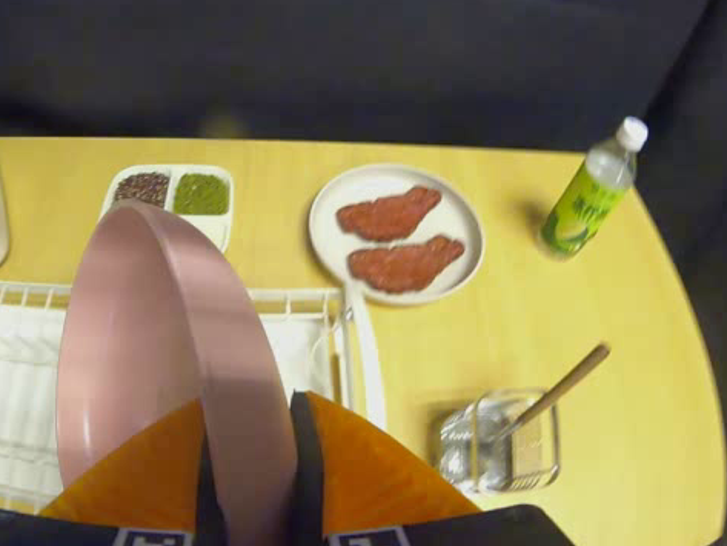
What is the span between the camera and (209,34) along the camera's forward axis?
1.833 feet

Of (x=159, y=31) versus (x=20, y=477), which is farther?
(x=159, y=31)

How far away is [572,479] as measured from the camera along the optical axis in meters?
0.440

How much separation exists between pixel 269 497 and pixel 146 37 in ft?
2.131

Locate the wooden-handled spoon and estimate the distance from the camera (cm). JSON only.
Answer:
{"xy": [557, 389], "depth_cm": 36.8}

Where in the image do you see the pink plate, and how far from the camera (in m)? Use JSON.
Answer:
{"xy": [154, 345], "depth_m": 0.212}

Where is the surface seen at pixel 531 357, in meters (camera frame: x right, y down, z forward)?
(0.182, 0.108, 0.518)

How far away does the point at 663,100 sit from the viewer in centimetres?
86.1

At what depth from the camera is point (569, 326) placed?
21.64 inches

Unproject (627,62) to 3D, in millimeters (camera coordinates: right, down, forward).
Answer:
(498, -396, 740)

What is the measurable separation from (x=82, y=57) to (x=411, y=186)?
0.486 meters

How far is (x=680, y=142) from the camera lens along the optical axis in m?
0.862

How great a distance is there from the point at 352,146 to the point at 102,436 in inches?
21.78

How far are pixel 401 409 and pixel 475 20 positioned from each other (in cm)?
58.2

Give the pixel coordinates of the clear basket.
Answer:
(494, 446)

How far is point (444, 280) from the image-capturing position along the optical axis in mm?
537

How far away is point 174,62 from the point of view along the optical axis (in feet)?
1.916

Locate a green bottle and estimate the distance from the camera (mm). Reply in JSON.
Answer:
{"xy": [590, 189], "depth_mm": 502}

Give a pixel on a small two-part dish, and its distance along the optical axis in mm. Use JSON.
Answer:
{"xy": [171, 193], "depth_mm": 569}

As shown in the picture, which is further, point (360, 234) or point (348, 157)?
point (348, 157)

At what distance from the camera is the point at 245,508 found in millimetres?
92

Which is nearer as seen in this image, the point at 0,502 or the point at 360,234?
the point at 0,502
